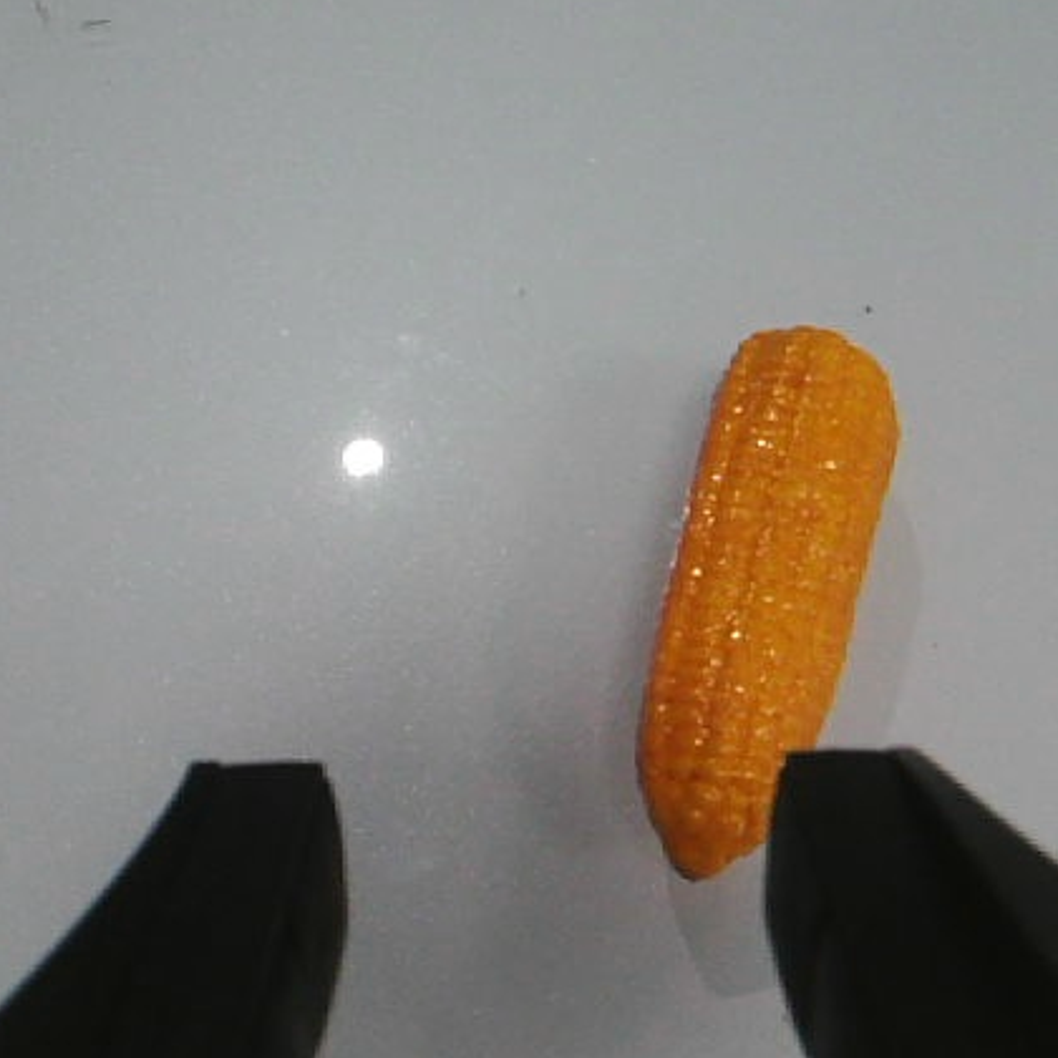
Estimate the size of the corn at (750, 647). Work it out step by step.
Real span ≈ 13.2 cm
Opposite edges: (694, 878), (828, 330)
Apparent span = sqrt((828 - 694)^2 + (878 - 330)^2) = 564 px
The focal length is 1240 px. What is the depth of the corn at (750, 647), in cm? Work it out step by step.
Depth = focal length * real span / apparent span = 1240 * 13.2 / 564 = 29.0 cm
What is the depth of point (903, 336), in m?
0.350
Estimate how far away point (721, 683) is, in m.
0.261
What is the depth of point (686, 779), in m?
0.258
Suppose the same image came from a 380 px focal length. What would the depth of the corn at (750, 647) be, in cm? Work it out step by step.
Depth = focal length * real span / apparent span = 380 * 13.2 / 564 = 8.9 cm
